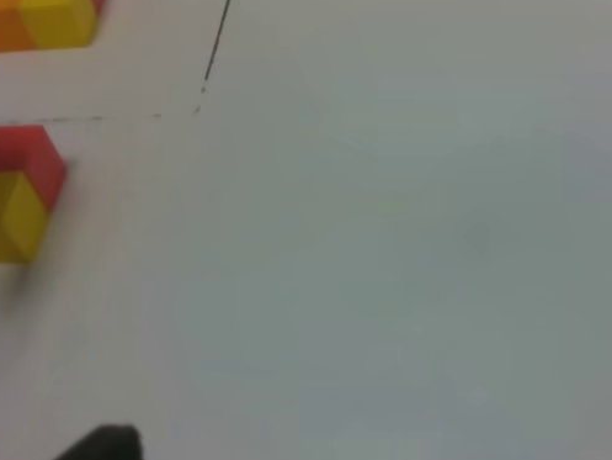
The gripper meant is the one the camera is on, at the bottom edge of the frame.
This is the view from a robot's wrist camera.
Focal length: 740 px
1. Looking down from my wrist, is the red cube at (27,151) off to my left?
yes
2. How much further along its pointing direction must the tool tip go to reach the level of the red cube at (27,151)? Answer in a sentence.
Ignoring sideways offset, the red cube at (27,151) is ahead of the fingertips along the tool axis by 34cm.
